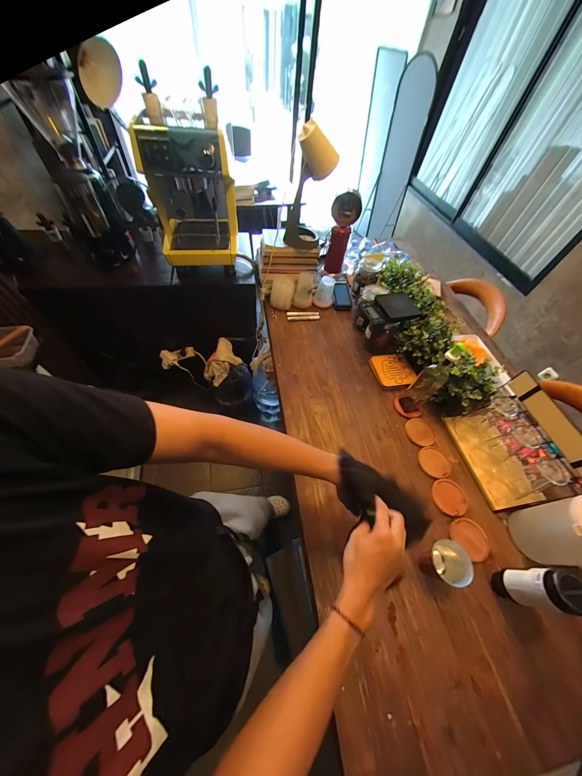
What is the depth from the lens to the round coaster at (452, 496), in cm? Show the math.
Edges: (449, 479), (449, 516)
Real span across the line of sight ≈ 10.7 cm
Span in pixels = 516 - 479 = 37 px
Focal length ≈ 250 px
Depth = focal length * real span / span in pixels = 250 * 10.7 / 37 = 72.3 cm
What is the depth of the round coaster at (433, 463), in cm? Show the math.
Edges: (418, 462), (451, 462)
Real span across the line of sight ≈ 10.1 cm
Span in pixels = 451 - 418 = 33 px
Depth = focal length * real span / span in pixels = 250 * 10.1 / 33 = 76.5 cm
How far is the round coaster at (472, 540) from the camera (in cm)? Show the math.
Edges: (453, 520), (488, 557)
Real span across the line of sight ≈ 13.6 cm
Span in pixels = sqrt((488 - 453)^2 + (557 - 520)^2) = 51 px
Depth = focal length * real span / span in pixels = 250 * 13.6 / 51 = 66.7 cm
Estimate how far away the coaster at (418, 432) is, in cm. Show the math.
Edges: (406, 432), (433, 432)
Real span across the line of sight ≈ 9.3 cm
Span in pixels = 433 - 406 = 27 px
Depth = focal length * real span / span in pixels = 250 * 9.3 / 27 = 86.1 cm
